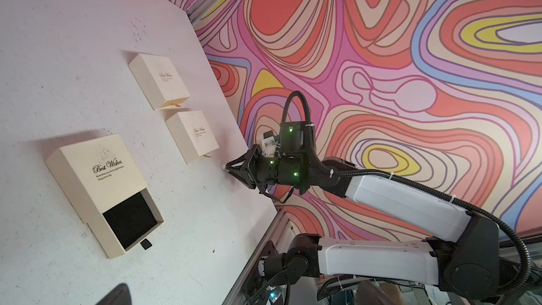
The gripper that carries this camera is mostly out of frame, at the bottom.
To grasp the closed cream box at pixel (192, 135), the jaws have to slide left.
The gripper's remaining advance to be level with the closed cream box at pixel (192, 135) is 0.365 meters.
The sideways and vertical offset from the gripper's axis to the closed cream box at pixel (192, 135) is 0.095 meters to the left and 0.058 meters down.
